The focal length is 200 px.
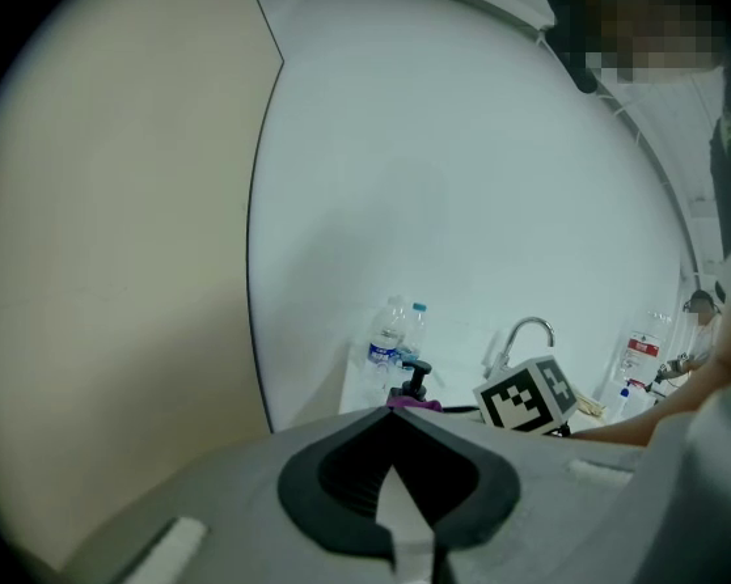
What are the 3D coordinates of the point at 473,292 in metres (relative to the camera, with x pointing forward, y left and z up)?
(0.586, -0.351, 0.002)

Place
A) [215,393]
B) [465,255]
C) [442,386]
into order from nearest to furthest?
[215,393] < [442,386] < [465,255]

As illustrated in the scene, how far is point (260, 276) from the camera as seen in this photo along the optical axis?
1.887 feet

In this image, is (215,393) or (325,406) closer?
(215,393)

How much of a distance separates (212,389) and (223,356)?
86mm

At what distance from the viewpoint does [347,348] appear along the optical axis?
602mm

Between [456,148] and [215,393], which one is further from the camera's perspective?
[456,148]

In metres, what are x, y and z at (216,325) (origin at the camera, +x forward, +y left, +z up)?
(0.431, 0.368, -0.076)

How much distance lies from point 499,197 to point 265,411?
1.11 meters

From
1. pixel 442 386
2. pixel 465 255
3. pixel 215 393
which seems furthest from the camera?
pixel 465 255

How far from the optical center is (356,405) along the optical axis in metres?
0.35

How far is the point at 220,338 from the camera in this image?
0.44 metres

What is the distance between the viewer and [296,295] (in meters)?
0.58

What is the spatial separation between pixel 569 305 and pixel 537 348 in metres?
0.26

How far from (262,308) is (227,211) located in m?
0.29

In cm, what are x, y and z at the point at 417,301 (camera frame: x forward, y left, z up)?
(59.1, -15.9, -2.9)

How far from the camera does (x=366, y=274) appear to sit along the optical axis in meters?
0.58

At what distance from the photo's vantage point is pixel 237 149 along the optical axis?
44.2cm

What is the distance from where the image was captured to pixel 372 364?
0.45 meters

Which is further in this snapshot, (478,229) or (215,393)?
(478,229)

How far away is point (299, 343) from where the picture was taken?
23.57 inches

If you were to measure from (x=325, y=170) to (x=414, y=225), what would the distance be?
31.4cm

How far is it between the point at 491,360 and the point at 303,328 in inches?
26.36
